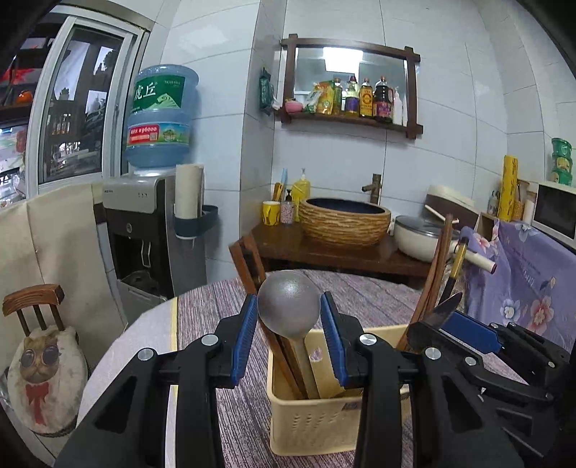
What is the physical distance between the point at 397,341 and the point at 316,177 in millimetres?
1030

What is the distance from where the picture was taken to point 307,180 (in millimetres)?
1126

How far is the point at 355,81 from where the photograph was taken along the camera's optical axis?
0.851m

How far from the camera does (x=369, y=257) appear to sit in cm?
74.0

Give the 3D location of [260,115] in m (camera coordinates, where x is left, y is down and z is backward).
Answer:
(0.124, -0.554, -0.848)

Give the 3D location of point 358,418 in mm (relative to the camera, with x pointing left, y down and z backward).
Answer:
(-52, 133, -121)

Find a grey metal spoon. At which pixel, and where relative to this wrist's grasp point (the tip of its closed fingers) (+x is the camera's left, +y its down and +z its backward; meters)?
(289,306), offset (0.000, 0.000, 0.015)

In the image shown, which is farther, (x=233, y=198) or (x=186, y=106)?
(x=233, y=198)

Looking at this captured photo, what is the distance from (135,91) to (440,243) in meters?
0.907

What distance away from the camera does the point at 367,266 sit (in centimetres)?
71.7

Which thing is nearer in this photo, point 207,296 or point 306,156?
point 207,296

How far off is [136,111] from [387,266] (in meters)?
1.016

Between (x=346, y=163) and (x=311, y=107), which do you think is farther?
(x=346, y=163)

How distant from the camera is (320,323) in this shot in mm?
402

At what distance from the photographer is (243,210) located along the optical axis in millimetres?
868

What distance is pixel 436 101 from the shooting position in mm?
832

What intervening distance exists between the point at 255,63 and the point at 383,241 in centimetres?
93.8

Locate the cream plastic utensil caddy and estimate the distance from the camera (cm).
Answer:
(310, 428), 12.6 cm

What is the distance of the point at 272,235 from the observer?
902 millimetres
